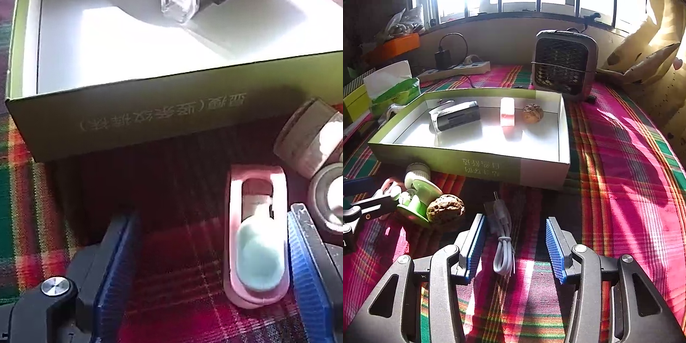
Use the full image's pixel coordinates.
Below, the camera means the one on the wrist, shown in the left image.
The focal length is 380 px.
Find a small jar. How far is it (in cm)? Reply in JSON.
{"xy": [313, 136], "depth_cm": 12.7}
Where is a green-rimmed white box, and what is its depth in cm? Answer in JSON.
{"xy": [212, 92], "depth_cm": 12.9}
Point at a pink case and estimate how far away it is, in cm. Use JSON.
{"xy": [258, 246], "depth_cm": 11.4}
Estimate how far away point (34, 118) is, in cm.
11.3
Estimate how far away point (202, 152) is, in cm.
14.7
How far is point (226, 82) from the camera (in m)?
0.127
